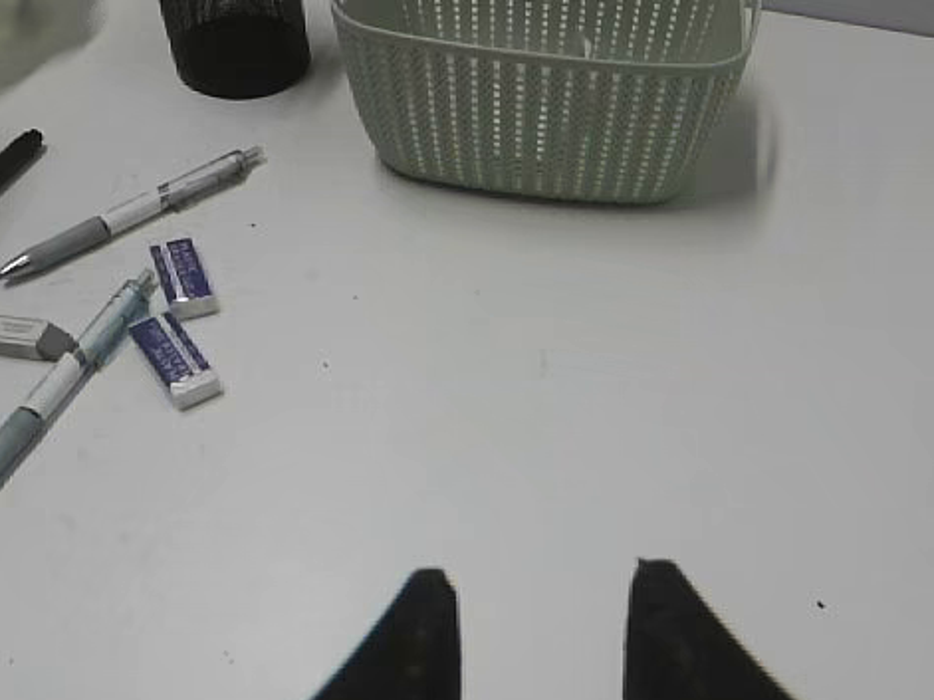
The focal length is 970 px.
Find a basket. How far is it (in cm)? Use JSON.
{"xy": [544, 90], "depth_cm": 45.8}
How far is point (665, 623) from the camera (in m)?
0.101
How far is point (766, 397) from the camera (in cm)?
44.5
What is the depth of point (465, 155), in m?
0.499
